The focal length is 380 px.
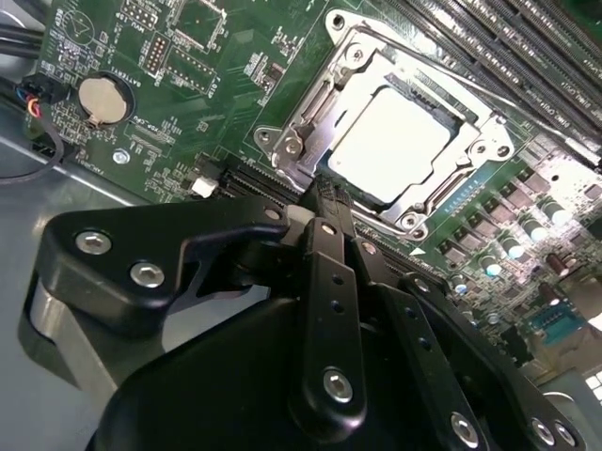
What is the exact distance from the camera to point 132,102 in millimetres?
161

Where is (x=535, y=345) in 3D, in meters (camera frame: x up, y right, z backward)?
(-0.075, 0.146, -0.227)

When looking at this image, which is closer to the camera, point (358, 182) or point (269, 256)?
point (269, 256)

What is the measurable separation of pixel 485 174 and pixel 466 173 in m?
0.012

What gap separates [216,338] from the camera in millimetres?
69

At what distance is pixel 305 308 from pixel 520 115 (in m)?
0.139

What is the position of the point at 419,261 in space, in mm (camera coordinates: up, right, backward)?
(-21, 66, -206)

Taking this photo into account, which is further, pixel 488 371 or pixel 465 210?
pixel 465 210

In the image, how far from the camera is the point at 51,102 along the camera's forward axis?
152 mm

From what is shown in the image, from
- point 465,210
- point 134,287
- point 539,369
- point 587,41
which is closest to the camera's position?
point 134,287

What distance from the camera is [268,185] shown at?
0.589ft

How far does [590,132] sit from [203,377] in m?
0.183

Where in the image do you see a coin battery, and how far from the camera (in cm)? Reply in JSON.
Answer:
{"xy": [101, 99], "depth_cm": 15.6}

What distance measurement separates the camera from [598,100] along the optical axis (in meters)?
0.153

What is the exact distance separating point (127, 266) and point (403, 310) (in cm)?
6.4

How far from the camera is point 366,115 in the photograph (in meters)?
0.155

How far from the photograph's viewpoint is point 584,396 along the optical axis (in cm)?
19.7

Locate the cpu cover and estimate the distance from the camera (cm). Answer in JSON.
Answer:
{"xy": [450, 191], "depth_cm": 17.6}

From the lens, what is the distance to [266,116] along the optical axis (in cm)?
16.5
